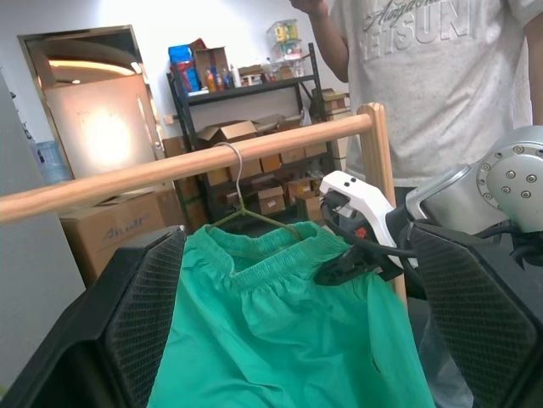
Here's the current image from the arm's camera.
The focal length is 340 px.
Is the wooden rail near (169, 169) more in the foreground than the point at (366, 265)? No
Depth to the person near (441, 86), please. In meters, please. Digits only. 0.708
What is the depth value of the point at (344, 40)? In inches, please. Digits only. 33.0
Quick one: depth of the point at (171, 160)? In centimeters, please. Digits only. 40.8
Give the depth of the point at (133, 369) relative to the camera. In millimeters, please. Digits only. 66
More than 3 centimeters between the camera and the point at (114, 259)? Yes
